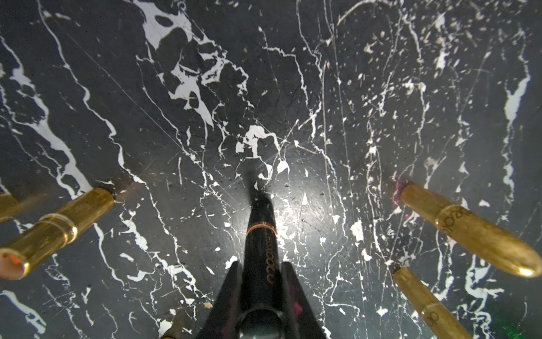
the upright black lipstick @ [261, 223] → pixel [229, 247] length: 5.4 centimetres.
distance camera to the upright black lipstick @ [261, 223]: 12.5 centimetres.
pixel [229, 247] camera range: 16.0 centimetres.
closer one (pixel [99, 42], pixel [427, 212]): Pixel [99, 42].
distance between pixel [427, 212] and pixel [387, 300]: 11.5 centimetres.
